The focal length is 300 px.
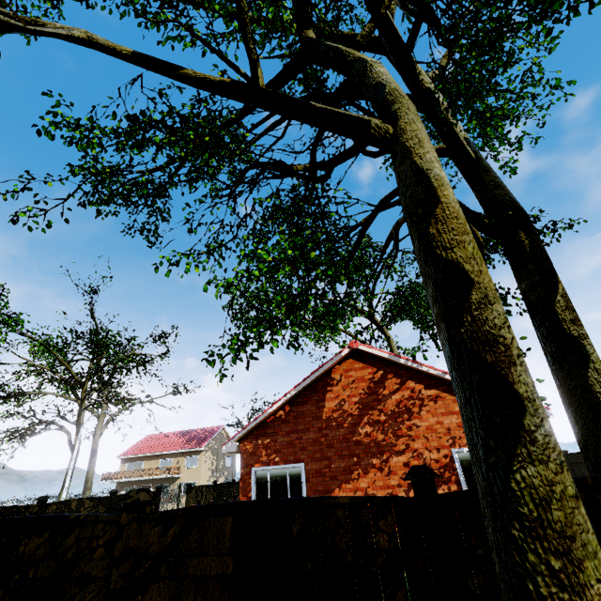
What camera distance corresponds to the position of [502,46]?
5.42 metres

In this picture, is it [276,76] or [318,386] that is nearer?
[276,76]

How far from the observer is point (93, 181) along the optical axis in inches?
405

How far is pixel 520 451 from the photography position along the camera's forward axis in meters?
1.35

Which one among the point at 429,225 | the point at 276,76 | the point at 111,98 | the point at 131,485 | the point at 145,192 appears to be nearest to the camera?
the point at 429,225

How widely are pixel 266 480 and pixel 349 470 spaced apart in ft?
10.1

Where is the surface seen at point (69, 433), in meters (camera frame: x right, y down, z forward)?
(-24.14, 13.86, 31.34)

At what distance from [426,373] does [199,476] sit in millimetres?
38799

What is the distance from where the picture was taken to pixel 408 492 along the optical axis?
9625 millimetres

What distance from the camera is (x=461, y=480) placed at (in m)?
9.38

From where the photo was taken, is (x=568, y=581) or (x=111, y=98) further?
(x=111, y=98)

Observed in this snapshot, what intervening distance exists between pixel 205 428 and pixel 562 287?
162ft

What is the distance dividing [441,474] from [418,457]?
31.1 inches

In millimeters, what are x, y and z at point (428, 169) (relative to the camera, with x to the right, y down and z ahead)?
(1002, -1024, 2350)

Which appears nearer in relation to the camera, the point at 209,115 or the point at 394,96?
the point at 394,96

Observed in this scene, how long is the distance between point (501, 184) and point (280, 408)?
33.9 feet

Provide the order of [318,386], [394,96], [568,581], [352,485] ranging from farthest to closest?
[318,386]
[352,485]
[394,96]
[568,581]

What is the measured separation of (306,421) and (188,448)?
119 ft

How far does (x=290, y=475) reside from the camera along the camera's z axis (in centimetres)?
1077

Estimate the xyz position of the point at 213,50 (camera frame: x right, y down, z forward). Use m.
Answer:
(-1.78, -5.13, 6.16)

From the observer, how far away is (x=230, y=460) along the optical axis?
46938 millimetres

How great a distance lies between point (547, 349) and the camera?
6078 mm

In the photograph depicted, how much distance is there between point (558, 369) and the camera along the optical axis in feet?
19.2
